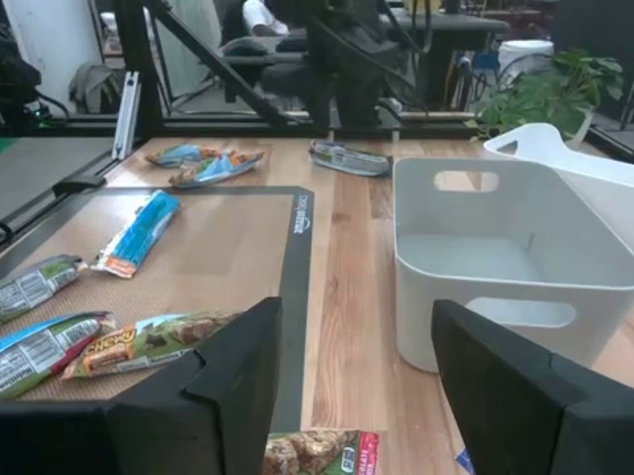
The camera's distance to pixel (233, 156) comes out to 0.596 m.
In this image, the depth of pixel (281, 205) is roughly 0.505 m.
Between pixel (552, 94) and pixel (465, 384), the one more in the foreground is pixel (465, 384).
The distance of pixel (465, 384) from pixel (97, 312) is about 0.293 m.
